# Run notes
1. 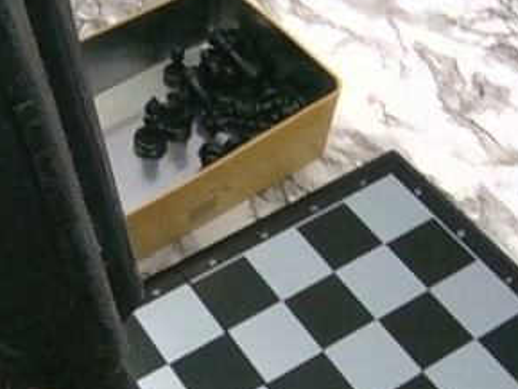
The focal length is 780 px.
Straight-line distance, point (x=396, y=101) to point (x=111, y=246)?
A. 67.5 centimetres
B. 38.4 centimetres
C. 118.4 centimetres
B
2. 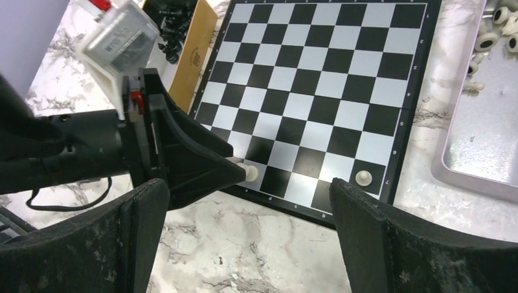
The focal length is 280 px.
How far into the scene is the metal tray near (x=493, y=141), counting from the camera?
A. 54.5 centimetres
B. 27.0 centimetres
B
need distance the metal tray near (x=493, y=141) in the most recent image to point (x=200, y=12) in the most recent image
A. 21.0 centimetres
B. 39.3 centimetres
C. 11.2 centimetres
B
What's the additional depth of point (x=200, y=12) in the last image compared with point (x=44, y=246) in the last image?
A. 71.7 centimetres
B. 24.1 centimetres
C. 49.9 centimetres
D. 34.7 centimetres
D
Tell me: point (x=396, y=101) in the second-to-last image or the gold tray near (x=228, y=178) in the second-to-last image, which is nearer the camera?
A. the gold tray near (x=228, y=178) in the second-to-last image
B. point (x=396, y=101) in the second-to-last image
A
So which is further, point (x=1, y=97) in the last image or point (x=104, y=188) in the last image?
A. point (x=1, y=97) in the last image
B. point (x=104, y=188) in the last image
B
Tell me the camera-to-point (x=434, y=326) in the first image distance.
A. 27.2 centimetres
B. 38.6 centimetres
B
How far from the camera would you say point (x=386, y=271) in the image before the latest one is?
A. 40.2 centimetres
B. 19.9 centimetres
A
